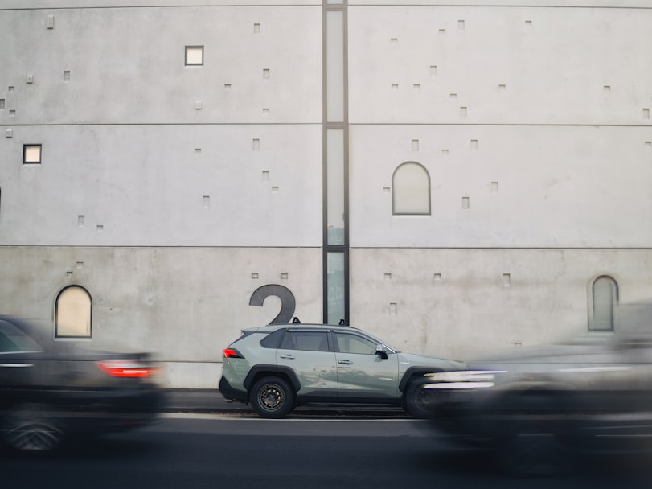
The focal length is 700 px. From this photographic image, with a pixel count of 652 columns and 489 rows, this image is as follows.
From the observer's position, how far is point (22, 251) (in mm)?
20449

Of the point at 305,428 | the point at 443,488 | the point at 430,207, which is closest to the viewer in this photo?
the point at 443,488

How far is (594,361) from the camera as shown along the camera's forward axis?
23.5 feet

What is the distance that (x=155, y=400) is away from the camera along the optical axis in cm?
870

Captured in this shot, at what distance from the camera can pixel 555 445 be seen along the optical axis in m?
7.09

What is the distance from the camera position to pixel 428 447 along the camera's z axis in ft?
29.7

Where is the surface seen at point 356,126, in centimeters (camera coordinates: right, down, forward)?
(88, -340, 2017)

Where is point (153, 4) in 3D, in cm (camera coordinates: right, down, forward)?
(-511, -714, 2082)

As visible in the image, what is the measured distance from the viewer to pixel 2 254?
20440 millimetres

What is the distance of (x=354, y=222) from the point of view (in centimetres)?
1996

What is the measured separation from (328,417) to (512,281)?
28.3ft

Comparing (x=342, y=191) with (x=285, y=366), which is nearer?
(x=285, y=366)

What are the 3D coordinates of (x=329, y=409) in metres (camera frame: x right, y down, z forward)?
(0.07, 3.36, 14.24)

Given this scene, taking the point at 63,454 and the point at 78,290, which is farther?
the point at 78,290

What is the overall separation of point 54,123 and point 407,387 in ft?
45.4

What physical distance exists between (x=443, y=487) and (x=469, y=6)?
1693cm

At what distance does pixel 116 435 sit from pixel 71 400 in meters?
2.22

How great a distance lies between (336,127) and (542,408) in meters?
14.2

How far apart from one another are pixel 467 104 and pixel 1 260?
1427 centimetres

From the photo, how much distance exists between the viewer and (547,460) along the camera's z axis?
7.11 meters

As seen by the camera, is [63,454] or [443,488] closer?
[443,488]

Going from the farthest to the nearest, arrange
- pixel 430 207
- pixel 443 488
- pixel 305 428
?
pixel 430 207
pixel 305 428
pixel 443 488

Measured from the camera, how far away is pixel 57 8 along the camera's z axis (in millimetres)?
20989
